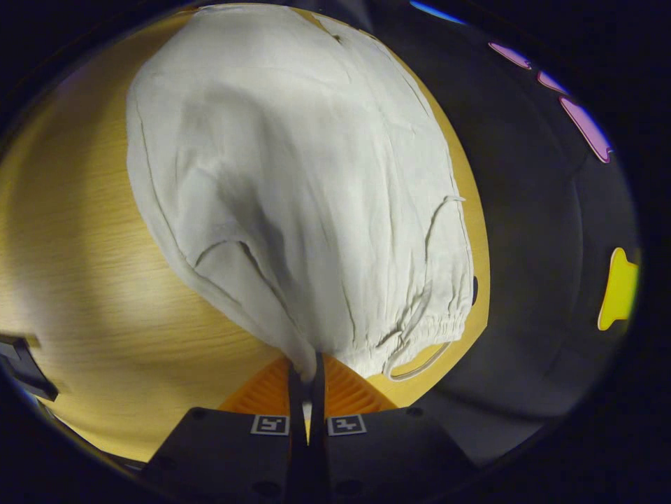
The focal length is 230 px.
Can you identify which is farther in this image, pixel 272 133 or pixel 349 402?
pixel 272 133

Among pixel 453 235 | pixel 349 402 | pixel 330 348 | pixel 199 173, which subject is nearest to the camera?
pixel 349 402

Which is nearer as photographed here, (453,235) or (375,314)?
(375,314)

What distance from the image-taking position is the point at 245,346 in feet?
0.389

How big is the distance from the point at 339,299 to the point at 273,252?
0.198 feet

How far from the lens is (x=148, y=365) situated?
0.079m

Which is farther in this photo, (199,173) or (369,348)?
(369,348)

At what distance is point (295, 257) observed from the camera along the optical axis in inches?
5.23

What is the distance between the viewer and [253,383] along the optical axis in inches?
3.32

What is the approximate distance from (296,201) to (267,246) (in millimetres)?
37

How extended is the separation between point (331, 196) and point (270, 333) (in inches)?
4.31

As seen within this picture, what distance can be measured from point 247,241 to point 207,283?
3.3 centimetres

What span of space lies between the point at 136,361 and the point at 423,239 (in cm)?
26.3

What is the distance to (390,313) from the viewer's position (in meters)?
0.184

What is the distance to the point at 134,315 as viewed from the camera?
0.080 metres

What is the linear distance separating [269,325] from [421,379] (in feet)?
0.854

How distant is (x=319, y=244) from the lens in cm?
14.5

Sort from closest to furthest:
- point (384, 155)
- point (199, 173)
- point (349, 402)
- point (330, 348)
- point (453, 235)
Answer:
point (349, 402) < point (199, 173) < point (330, 348) < point (384, 155) < point (453, 235)

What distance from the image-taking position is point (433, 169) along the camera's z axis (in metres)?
0.256

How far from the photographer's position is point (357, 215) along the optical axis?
167 millimetres

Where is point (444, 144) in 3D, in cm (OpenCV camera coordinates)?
(18.3, -19.4, 29.2)

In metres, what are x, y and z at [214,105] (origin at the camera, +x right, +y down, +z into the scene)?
(-0.073, -0.109, 0.099)

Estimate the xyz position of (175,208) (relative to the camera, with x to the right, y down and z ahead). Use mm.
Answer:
(-80, -26, 91)
